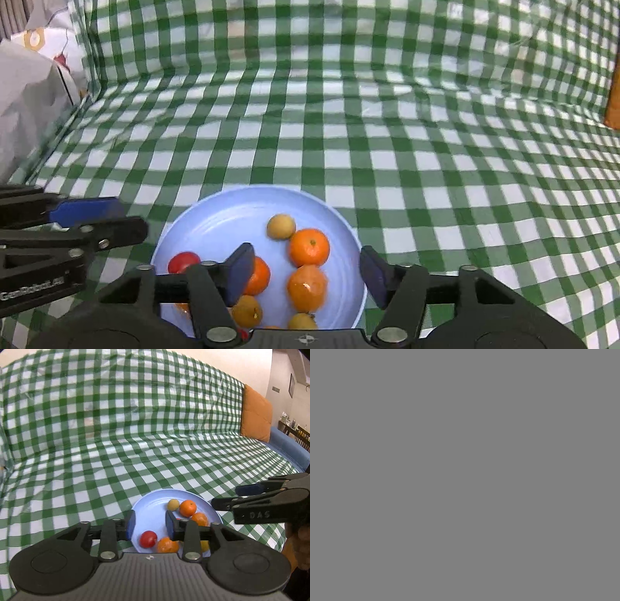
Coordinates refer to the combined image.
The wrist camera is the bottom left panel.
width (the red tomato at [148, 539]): 0.032 metres
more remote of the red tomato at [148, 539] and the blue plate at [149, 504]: the blue plate
